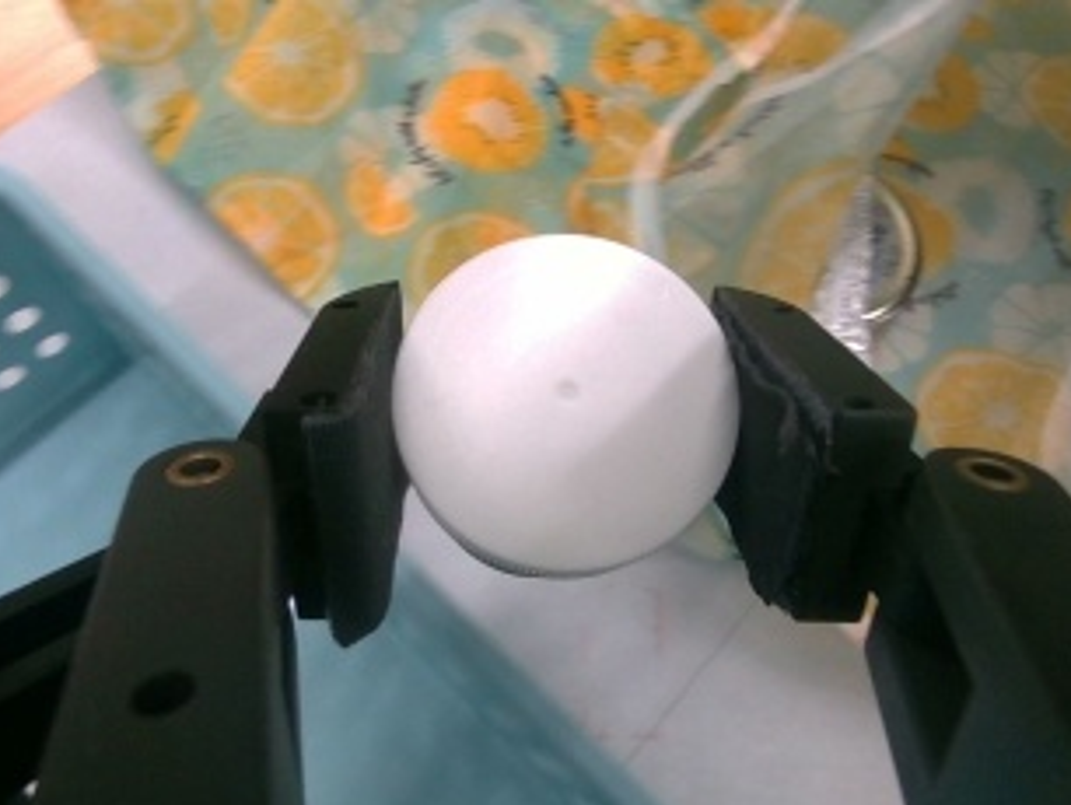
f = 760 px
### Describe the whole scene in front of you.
My two black gripper fingers are holding a smooth, round white object in the middle of the view. Behind it is a teal cloth or mat printed with orange slices and flowers, with some clear plastic and a shiny silvery item lying on it. A blue container with holes in its side sits to the left, on a pale surface.

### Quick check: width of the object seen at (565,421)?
Best guess: 3.7 cm.

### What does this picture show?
It shows a black gripper holding a round white object above a pale surface, with a blue container to the left and a fruit-patterned material behind.

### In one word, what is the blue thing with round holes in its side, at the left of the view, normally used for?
Storage

